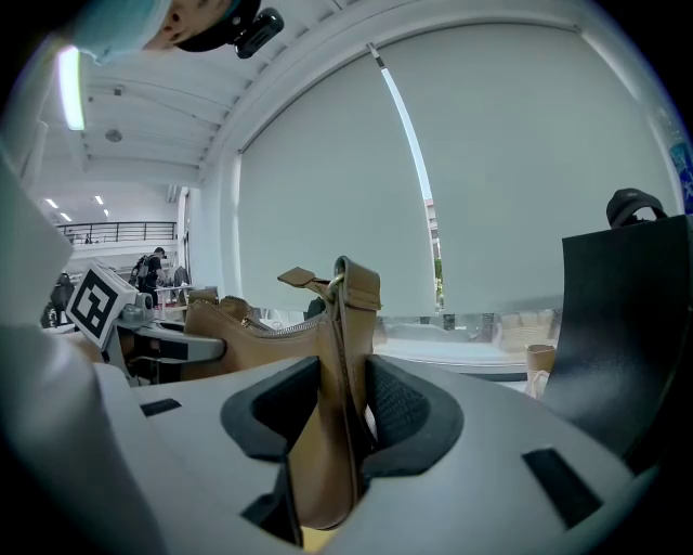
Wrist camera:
Where along the depth axis is point (471,181), counting from the camera?
[1] 53.1 centimeters [2] 94.0 centimeters
[1]
Say the depth of point (258,175).
[1] 64.9 centimeters [2] 132.4 centimeters
[2]
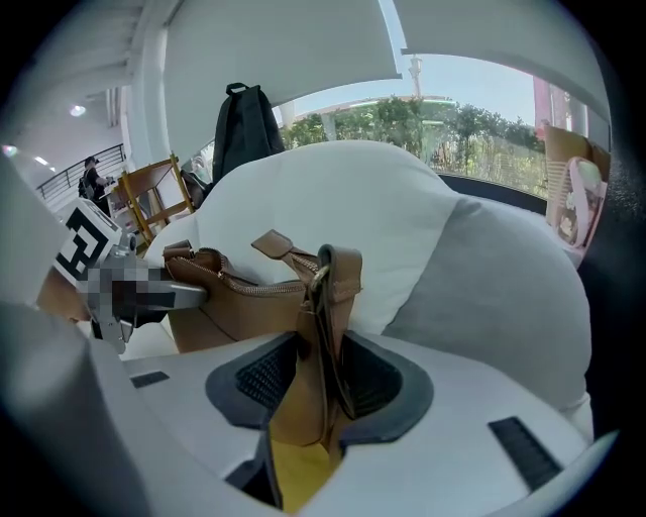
Where along the depth axis is point (373,188), counting from the camera?
[1] 24.9 centimeters [2] 8.9 centimeters [3] 14.9 centimeters
[3]
Say the depth of point (279,337).
[1] 19.8 centimeters [2] 9.2 centimeters [3] 4.3 centimeters [4] 2.0 centimeters
[2]
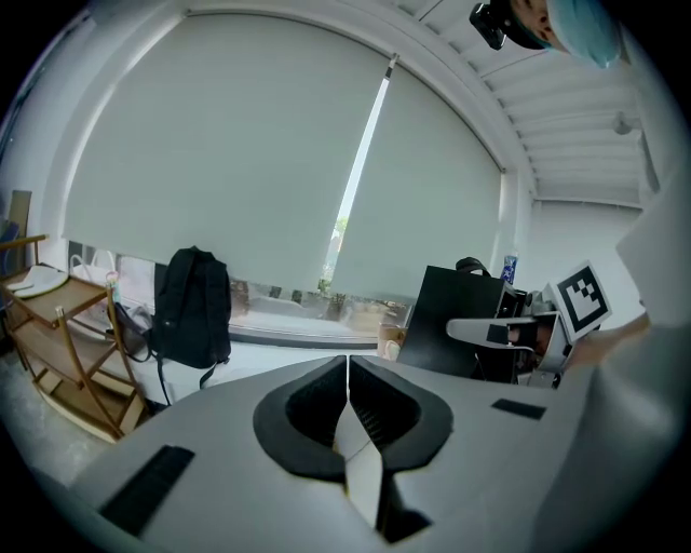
Where along the depth axis is point (377,313), counting from the camera?
[1] 61.3 centimeters [2] 28.4 centimeters [3] 132.4 centimeters
[3]
Say the depth of point (473,200).
[1] 182.8 centimeters [2] 120.9 centimeters
[2]
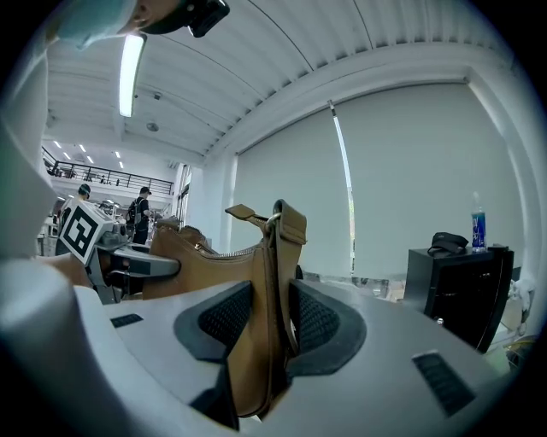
Where along the depth axis is point (165,147), counting from the camera?
[1] 426.2 centimeters [2] 203.2 centimeters
[2]
Say the depth of point (361,130).
[1] 98.0 centimeters [2] 28.5 centimeters [3] 181.7 centimeters [4] 52.9 centimeters
[1]
